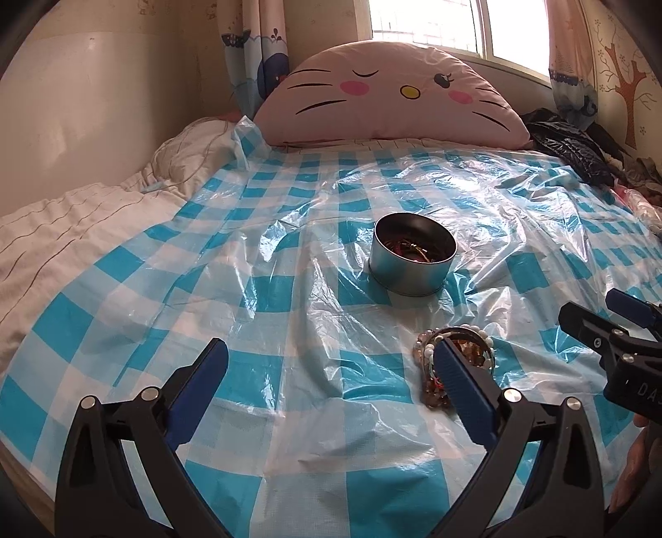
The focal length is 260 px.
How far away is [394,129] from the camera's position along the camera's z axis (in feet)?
2.572

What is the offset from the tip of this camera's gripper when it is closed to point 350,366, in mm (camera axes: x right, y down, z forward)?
(18, 42, 62)

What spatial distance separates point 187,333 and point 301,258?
0.168 m

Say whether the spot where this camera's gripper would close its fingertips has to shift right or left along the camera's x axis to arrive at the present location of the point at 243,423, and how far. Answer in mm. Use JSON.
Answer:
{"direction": "left", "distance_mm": 62}

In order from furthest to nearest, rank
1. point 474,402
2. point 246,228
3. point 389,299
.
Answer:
point 246,228, point 389,299, point 474,402

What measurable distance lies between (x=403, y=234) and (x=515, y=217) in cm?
22.4

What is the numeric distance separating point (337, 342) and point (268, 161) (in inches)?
25.99

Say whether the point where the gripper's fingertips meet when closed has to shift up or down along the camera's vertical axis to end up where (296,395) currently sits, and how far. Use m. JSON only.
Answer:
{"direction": "down", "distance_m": 0.062}

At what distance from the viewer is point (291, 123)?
2.519 ft

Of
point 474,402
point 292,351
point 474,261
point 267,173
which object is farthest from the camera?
point 267,173

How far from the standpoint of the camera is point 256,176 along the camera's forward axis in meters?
0.627

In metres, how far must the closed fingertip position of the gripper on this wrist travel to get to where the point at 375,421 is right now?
0.069

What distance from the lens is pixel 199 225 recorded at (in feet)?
1.269

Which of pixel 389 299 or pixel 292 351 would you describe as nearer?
pixel 292 351

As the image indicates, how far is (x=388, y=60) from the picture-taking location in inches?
26.69

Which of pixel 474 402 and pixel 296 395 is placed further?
pixel 296 395

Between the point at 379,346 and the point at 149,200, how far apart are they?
1.530 feet

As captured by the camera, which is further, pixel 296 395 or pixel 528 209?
pixel 528 209

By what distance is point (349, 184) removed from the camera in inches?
21.79

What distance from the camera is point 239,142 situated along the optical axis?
1.930 ft

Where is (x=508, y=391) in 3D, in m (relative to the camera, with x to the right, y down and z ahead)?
(0.059, 0.040, 0.062)

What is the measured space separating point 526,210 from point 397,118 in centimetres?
56.6

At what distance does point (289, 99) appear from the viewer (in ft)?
2.396

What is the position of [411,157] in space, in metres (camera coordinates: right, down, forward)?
(0.249, -0.335, 0.685)

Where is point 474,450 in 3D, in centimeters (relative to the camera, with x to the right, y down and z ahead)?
(9.5, 11.8, 11.5)

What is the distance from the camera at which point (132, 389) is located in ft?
0.454

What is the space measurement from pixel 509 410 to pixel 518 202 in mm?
583
